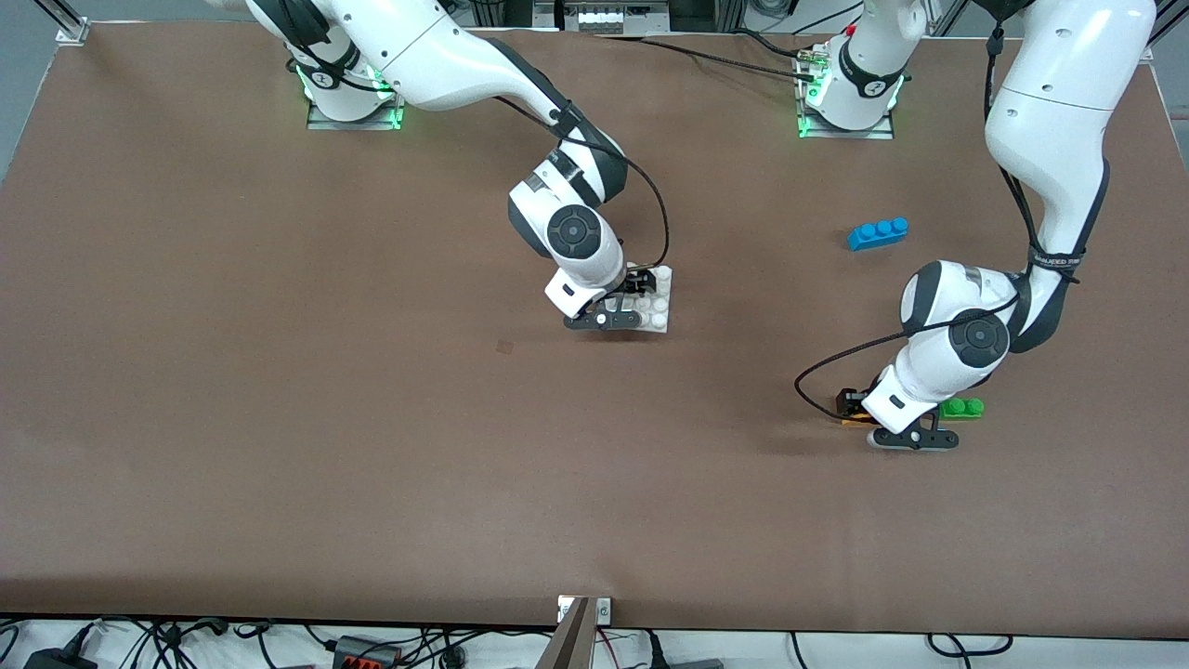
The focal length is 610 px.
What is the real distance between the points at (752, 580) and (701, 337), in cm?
41.9
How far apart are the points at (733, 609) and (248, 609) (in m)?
0.77
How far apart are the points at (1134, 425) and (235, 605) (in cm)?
154.6
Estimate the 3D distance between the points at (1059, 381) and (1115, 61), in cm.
68.2
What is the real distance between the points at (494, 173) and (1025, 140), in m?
0.89
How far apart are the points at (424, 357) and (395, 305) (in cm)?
12.2
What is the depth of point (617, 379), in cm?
108.9
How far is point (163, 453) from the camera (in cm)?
104.7
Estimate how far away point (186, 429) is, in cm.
106.1
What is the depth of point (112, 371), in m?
1.10
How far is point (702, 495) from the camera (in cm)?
102.7
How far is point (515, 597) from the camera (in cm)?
97.2
